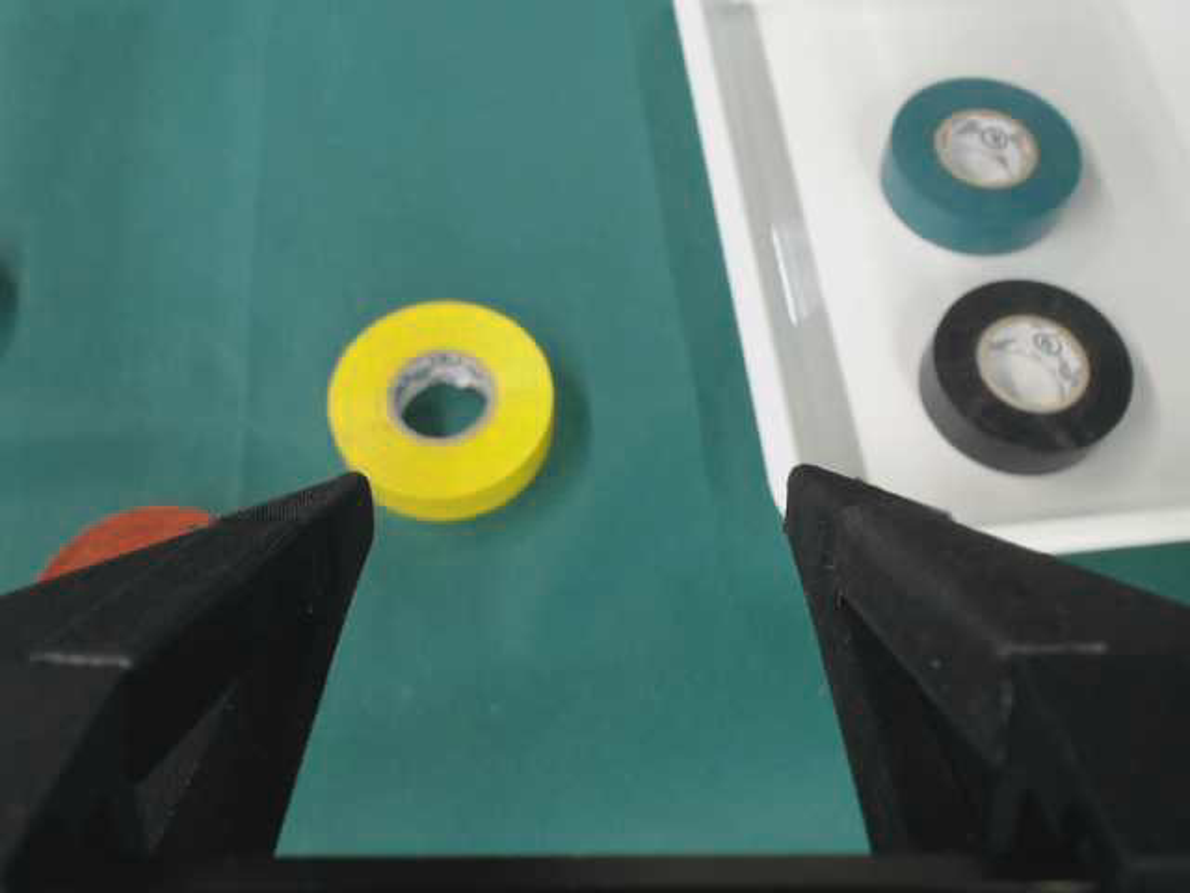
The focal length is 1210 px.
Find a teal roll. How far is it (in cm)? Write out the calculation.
Position in the image: (980, 162)
Endpoints: (891, 131), (1064, 200)
Span in pixels = sqrt((1064 - 891)^2 + (200 - 131)^2) = 186 px
Real span: about 6.6 cm
Depth = focal length * real span / span in pixels = 1210 * 6.6 / 186 = 42.9 cm
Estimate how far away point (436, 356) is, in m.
0.40
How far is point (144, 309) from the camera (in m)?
0.42
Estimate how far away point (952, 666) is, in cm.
9.8
